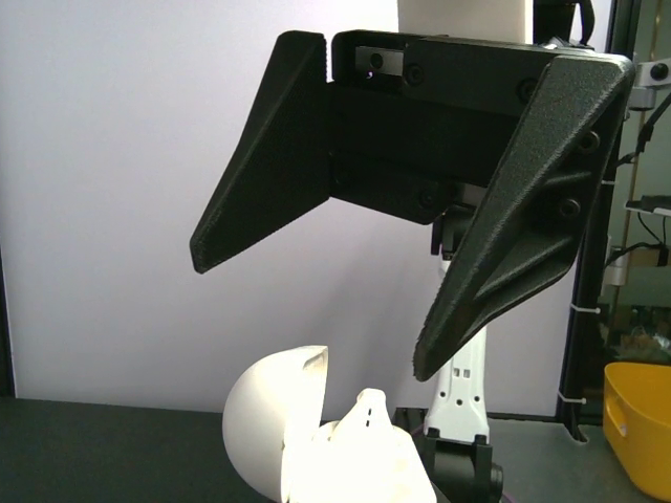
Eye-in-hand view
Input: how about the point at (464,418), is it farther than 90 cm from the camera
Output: No.
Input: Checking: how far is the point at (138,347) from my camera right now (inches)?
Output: About 32.4 in.
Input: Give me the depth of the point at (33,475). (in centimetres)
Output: About 61.5 cm.
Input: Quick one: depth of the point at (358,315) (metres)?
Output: About 0.777 m.
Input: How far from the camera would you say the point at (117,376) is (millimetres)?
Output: About 836 mm.
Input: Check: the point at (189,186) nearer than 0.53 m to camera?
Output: No.
